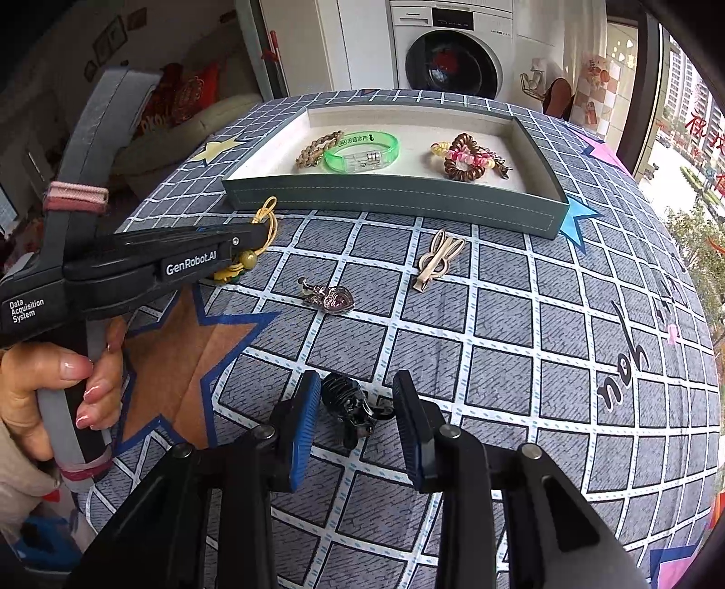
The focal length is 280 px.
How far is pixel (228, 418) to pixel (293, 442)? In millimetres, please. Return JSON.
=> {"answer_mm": 87}
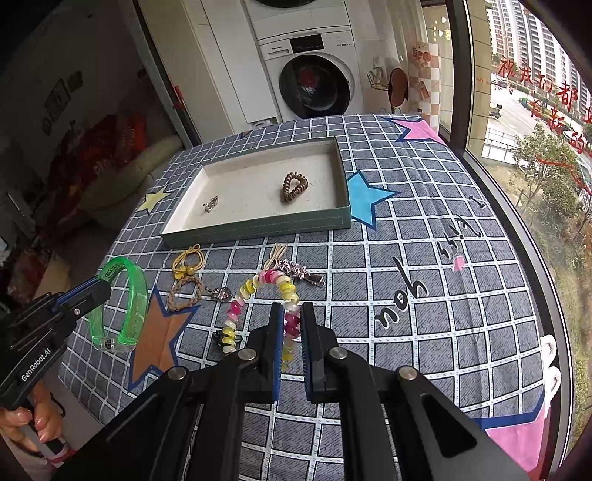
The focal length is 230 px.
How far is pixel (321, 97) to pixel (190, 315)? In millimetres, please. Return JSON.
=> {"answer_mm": 1411}
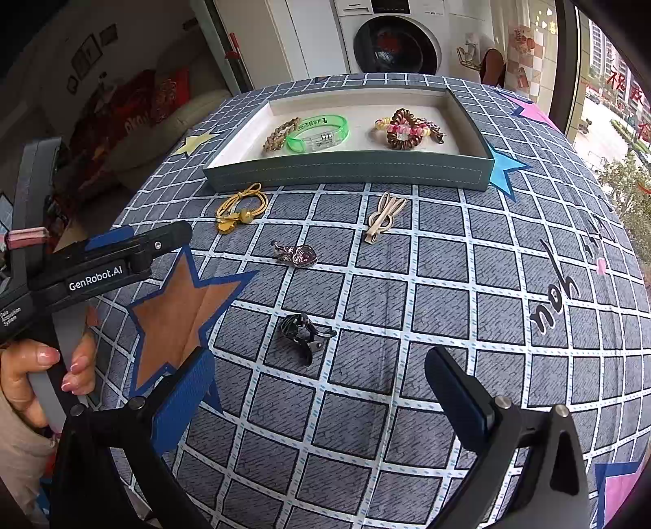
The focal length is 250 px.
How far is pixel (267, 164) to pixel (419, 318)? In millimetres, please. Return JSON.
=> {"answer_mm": 186}
